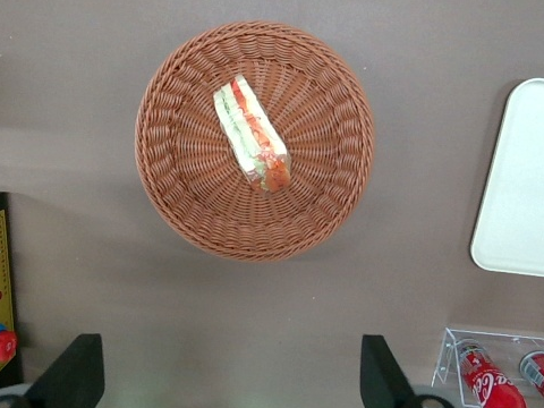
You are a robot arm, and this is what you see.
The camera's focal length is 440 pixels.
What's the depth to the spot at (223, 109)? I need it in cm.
52.6cm
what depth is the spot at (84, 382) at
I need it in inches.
5.3in
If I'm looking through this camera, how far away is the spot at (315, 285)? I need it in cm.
64.5cm
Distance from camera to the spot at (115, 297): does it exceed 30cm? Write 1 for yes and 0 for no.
1
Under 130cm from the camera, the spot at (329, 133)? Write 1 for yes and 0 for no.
1
